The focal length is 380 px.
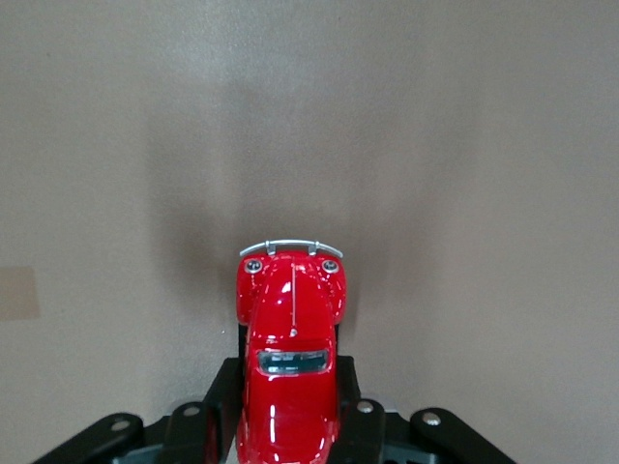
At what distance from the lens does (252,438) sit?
133 millimetres

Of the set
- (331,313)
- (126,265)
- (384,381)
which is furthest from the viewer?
(384,381)

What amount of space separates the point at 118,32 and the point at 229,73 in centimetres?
4.5

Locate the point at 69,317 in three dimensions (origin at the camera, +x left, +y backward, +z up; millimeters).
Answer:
(107, -163, -36)

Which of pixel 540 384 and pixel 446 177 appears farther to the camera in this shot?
pixel 540 384

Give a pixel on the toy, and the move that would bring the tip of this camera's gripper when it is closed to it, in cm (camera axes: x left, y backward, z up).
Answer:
(290,329), offset (-0.2, 2.9, 2.9)

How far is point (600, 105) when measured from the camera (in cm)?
16.8

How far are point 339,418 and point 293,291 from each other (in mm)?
45

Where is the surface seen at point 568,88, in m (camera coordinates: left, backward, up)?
(-0.114, -0.165, 0.066)

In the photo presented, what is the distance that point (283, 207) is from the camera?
0.163 metres

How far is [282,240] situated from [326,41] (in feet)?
0.278

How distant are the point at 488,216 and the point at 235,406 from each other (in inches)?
5.40

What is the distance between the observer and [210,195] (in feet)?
0.523

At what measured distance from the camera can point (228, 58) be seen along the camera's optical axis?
0.494 ft

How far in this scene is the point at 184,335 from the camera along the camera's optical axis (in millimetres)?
169

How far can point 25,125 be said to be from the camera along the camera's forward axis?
0.148 m

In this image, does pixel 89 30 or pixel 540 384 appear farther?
pixel 540 384

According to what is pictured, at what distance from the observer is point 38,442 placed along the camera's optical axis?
17.1 centimetres
